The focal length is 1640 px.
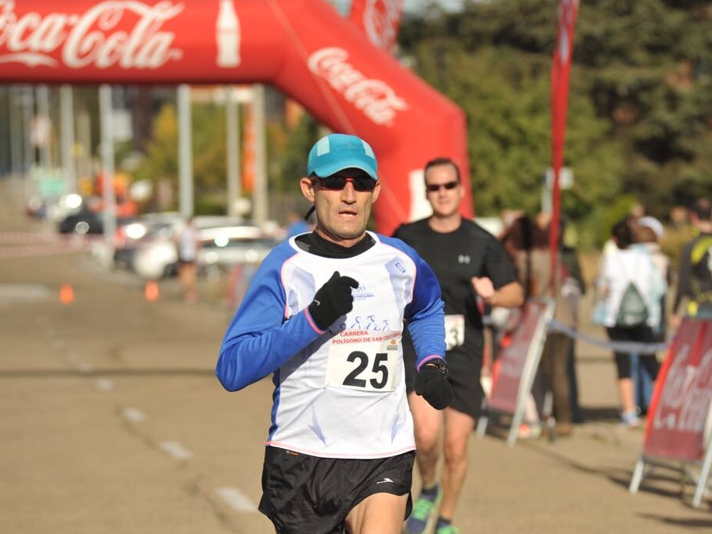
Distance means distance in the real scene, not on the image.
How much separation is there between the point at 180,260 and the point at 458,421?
30.3 meters

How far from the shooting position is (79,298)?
40.3 m

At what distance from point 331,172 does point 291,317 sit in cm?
43

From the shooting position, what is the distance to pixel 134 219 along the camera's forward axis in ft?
243

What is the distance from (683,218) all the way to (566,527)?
17.5 metres

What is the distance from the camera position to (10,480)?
38.2ft

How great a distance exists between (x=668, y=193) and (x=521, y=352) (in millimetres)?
38198

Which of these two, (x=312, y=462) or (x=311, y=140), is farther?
(x=311, y=140)

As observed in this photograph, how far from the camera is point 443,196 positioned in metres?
8.58

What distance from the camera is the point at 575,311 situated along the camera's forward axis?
48.5ft

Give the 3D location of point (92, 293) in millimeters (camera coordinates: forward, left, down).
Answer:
(42928, 6862, 678)

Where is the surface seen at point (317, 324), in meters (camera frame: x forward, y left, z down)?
(4.52, 0.11, 0.16)

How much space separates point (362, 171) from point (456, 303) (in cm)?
382

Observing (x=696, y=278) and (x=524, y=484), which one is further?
(x=696, y=278)

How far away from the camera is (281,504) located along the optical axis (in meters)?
4.89

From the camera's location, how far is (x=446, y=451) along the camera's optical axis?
852 centimetres

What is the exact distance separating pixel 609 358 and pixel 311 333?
1738 centimetres

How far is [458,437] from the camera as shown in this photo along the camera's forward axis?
855 centimetres

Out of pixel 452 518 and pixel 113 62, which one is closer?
pixel 452 518

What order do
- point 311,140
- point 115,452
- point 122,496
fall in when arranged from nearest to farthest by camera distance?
point 122,496 < point 115,452 < point 311,140

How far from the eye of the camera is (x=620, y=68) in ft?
162

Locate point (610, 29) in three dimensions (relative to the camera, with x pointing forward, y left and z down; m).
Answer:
(49.29, -7.64, -7.14)

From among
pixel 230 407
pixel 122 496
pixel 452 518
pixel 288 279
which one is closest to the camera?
pixel 288 279
